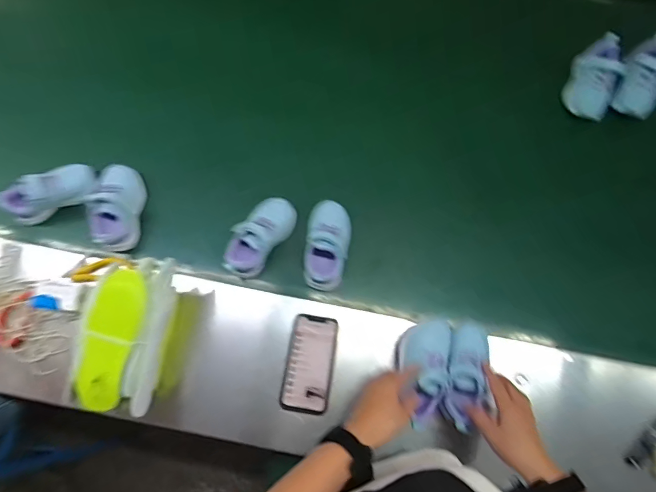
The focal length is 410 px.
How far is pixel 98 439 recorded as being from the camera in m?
1.214

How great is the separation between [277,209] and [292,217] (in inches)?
1.25

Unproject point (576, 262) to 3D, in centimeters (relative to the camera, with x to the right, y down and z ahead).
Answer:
(45.9, 3.1, 75.2)

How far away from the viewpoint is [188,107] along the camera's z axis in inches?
30.62

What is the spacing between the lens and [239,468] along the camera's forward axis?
4.135 feet

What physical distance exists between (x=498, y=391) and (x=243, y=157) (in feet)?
1.935

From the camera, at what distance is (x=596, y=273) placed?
741 mm

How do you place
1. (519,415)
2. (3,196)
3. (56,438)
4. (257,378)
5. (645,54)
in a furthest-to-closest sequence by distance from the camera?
(257,378), (56,438), (645,54), (3,196), (519,415)

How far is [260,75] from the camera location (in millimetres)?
709

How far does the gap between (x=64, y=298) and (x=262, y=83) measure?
0.466 metres

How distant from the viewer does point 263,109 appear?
0.732 meters

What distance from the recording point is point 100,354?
0.531 meters

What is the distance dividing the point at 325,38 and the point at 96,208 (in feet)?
1.554

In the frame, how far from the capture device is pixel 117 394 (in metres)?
0.537

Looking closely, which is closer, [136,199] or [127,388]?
[127,388]

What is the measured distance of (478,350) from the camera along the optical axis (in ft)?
2.020

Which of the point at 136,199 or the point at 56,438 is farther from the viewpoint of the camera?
the point at 56,438

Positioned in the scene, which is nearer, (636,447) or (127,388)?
(127,388)

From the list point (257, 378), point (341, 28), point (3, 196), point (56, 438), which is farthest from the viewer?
point (257, 378)

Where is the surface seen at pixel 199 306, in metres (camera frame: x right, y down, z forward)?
(-0.237, 0.112, 0.751)

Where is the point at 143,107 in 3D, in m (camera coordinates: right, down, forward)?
(-0.362, -0.272, 0.799)

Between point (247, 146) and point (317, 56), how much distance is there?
213mm

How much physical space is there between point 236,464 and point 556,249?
109.7 cm
